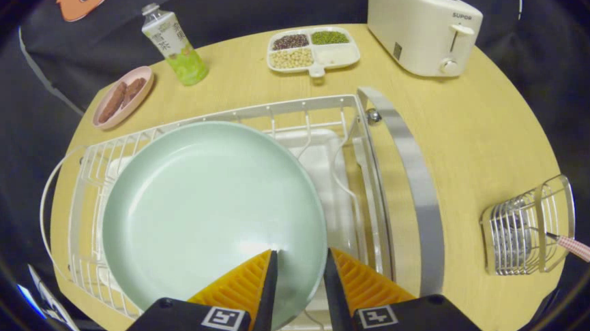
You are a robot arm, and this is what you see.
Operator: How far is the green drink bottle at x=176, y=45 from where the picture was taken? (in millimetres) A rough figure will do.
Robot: About 284 millimetres
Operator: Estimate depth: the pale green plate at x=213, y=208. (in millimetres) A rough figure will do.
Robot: About 187 millimetres
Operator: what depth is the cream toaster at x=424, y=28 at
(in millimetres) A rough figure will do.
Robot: About 204 millimetres
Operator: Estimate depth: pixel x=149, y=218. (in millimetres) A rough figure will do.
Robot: About 188 millimetres
